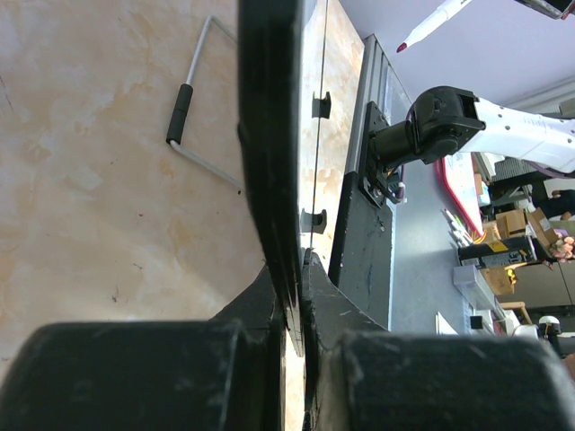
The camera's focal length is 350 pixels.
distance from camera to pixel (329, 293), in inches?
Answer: 3.8 inches
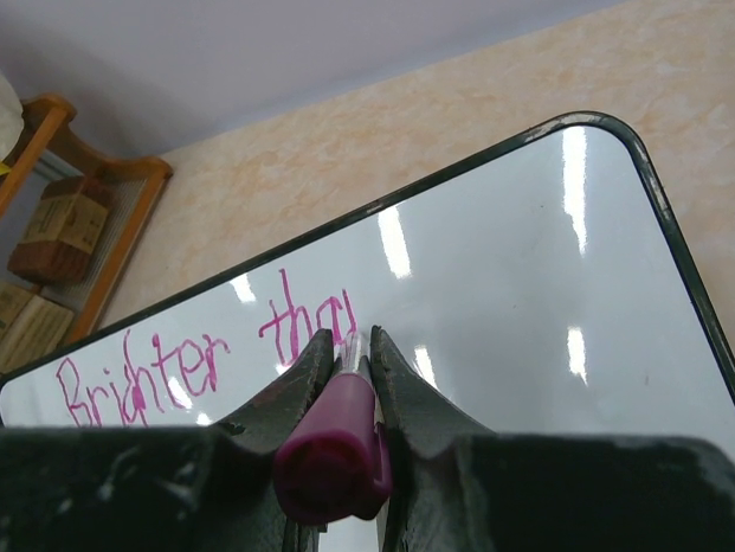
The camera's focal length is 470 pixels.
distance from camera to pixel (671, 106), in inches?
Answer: 15.0 inches
